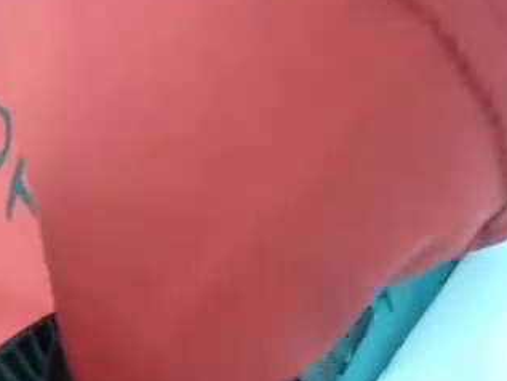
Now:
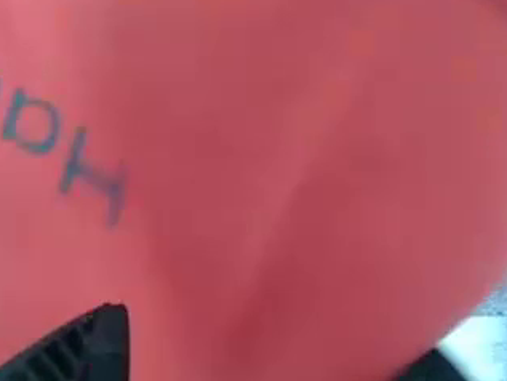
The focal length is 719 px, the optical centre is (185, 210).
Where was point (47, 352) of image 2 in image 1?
on the gripper
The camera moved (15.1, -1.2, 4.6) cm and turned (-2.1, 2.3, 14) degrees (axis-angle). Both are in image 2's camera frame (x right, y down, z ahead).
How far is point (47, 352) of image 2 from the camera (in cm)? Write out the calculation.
Match in image 1: it moves with the camera, so can't triangulate
Estimated depth ≈ 11.5 cm
